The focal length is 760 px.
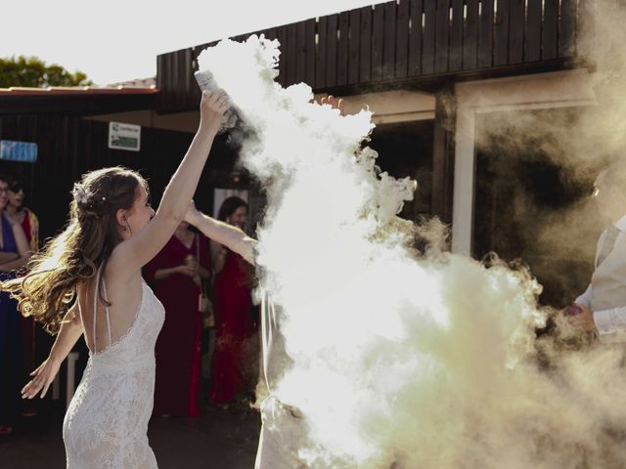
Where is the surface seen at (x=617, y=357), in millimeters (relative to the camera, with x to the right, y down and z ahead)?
(1620, 653, 4043)

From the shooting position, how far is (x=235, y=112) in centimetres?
331

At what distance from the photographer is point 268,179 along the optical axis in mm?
3693

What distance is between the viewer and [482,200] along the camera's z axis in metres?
6.13

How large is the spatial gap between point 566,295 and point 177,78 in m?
4.33

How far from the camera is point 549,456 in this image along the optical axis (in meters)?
4.36

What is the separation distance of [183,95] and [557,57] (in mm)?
3999

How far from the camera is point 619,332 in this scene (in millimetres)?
3893

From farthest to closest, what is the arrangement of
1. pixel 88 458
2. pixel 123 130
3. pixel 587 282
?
pixel 123 130 > pixel 587 282 > pixel 88 458

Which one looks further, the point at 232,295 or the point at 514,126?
the point at 232,295

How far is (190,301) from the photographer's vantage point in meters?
7.25

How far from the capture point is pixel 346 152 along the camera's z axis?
342 cm

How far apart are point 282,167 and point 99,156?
198 inches

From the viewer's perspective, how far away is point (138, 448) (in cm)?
309

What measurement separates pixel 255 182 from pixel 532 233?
11.4 ft

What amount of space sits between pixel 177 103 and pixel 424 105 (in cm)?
256

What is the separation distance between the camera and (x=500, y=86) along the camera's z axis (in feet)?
19.2

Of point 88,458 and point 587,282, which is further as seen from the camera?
point 587,282

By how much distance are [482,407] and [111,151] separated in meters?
5.41

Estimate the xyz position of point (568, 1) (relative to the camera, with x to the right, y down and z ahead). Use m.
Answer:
(1.59, -1.45, 4.73)

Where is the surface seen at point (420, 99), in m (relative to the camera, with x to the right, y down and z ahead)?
(0.96, -1.21, 6.78)

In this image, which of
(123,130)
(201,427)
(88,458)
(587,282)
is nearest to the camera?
(88,458)
